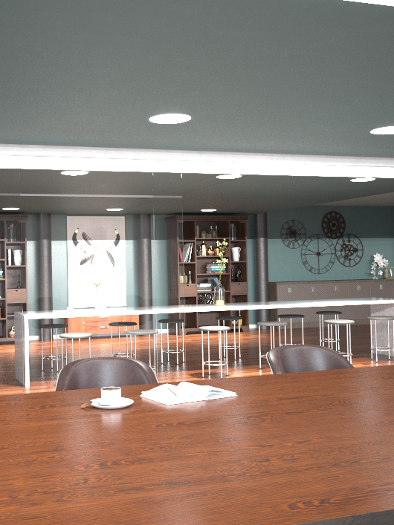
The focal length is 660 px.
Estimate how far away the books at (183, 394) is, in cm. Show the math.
Edge pixels: (141, 397), (236, 394)
True size ≈ 32.8 cm
Size in pixels = √((236 − 141)² + (397 − 394)²) = 95 px
Distance = focal length × true size / size in pixels = 660 × 32.8 / 95 = 227.9 cm
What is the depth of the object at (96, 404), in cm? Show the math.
Edge pixels: (80, 405), (110, 405)
True size ≈ 9.6 cm
Size in pixels = 110 − 80 = 30 px
Distance = focal length × true size / size in pixels = 660 × 9.6 / 30 = 211.2 cm
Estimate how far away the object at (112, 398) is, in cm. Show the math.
Edge pixels: (90, 401), (133, 401)
True size ≈ 14.0 cm
Size in pixels = 133 − 90 = 43 px
Distance = focal length × true size / size in pixels = 660 × 14.0 / 43 = 214.9 cm
